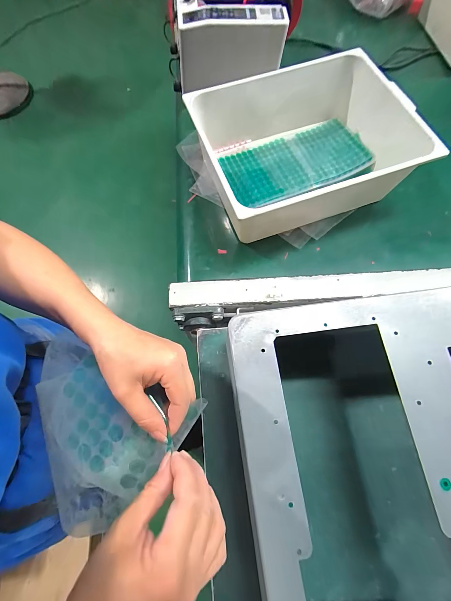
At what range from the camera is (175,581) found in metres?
0.138

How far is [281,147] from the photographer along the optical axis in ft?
1.833

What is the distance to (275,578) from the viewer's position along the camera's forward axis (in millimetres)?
248

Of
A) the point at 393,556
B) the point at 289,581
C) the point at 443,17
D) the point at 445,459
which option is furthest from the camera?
the point at 443,17

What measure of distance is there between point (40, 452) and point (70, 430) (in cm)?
12.0

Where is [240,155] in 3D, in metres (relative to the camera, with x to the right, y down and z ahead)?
(0.029, -0.301, 0.551)

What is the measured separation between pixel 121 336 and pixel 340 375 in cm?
37.0

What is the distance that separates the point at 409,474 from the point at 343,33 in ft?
3.848

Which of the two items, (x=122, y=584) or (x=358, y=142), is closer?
(x=122, y=584)

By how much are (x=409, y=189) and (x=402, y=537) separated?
60.9 cm

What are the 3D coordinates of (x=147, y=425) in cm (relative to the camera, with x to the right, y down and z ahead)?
(-6.2, 9.9, 19.9)

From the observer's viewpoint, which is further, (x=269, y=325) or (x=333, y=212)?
(x=333, y=212)

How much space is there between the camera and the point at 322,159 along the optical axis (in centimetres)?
56.2

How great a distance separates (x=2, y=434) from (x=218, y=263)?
381mm

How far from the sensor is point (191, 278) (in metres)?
0.483

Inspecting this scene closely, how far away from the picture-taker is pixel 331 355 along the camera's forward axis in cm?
44.3

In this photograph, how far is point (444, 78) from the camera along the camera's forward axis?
2.378 feet

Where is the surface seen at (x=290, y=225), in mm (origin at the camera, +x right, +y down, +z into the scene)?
(116, -136, 485)

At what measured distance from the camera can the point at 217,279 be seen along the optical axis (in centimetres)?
47.7

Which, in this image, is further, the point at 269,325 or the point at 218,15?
the point at 218,15

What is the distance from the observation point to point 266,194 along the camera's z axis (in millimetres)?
527

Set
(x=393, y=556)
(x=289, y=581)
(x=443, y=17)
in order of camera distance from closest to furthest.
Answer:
(x=289, y=581), (x=393, y=556), (x=443, y=17)

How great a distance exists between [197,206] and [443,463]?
21.13 inches
